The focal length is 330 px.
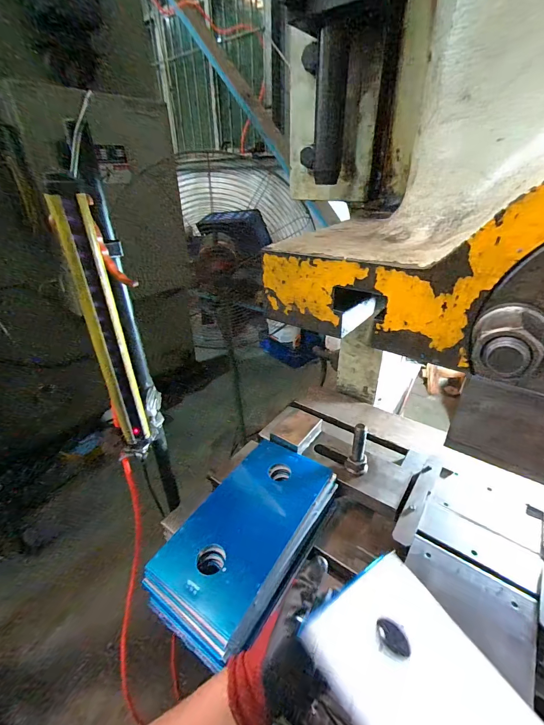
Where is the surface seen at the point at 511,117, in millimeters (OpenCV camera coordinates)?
(138, -142, 190)

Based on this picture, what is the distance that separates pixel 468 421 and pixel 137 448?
48.5 cm

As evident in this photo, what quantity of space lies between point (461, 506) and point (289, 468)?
27.7 cm

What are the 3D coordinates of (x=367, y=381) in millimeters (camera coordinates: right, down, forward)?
(241, 47, 837)

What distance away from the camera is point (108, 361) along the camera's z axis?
442 millimetres

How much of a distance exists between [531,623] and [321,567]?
10.20 inches

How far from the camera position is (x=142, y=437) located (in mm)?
517

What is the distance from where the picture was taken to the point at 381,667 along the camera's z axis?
1.237ft

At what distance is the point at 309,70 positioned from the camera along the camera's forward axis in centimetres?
39.9

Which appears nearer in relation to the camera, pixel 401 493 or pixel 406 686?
pixel 406 686

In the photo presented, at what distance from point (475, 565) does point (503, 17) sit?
55.3cm

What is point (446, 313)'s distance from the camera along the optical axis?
20.8 cm

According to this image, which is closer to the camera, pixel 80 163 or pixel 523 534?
pixel 80 163

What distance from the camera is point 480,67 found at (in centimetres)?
19.2

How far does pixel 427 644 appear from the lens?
0.376m

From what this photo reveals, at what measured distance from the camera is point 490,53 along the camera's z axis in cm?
18.8

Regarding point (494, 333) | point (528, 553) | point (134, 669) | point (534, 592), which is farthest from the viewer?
point (134, 669)

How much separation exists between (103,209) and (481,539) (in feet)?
2.262

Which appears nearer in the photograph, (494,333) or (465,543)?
(494,333)

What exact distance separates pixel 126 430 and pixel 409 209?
18.78 inches

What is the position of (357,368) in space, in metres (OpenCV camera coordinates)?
(0.216, 0.014, 0.834)

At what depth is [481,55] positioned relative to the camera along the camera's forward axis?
19.1cm

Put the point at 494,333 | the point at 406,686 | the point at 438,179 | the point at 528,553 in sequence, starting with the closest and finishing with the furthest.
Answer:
1. the point at 494,333
2. the point at 438,179
3. the point at 406,686
4. the point at 528,553
